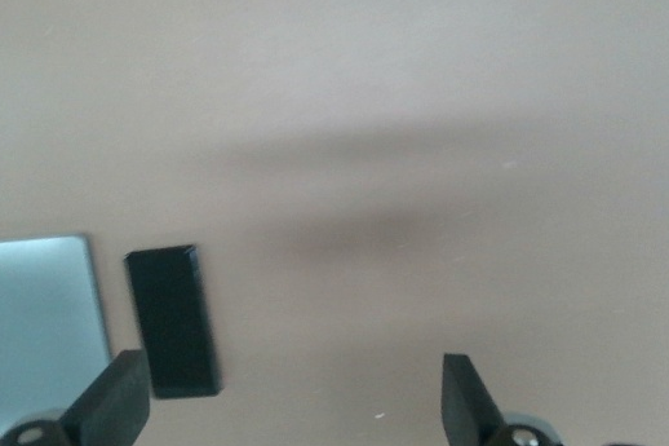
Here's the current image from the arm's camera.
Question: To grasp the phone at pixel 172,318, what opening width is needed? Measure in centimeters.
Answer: 7.4

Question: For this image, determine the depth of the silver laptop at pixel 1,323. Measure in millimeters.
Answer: 513

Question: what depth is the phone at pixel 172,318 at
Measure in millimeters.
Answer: 502

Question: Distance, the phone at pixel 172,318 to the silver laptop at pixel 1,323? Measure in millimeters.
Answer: 182

